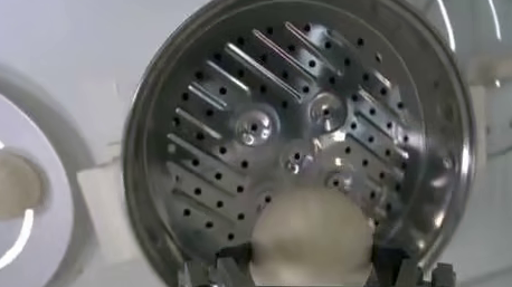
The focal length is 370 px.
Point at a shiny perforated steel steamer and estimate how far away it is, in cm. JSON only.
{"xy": [304, 91], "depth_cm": 34.7}
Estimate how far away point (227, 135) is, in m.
0.34
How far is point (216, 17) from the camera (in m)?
0.27
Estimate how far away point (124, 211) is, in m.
0.27
